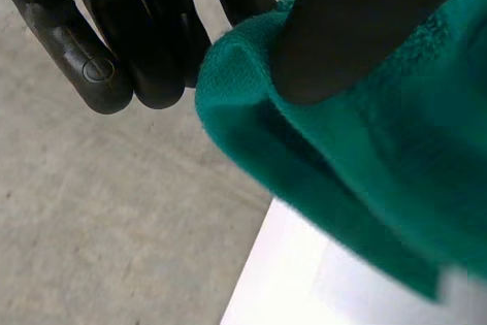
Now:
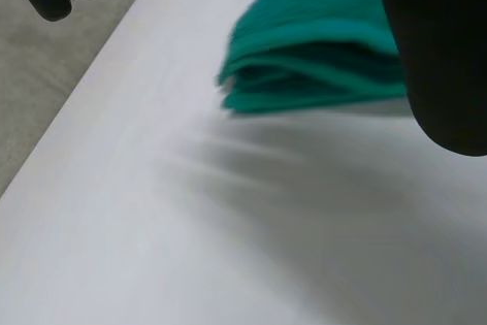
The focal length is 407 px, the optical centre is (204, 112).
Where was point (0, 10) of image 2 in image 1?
[188, 132]
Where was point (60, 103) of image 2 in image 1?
[257, 221]
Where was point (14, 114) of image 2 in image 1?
[214, 240]
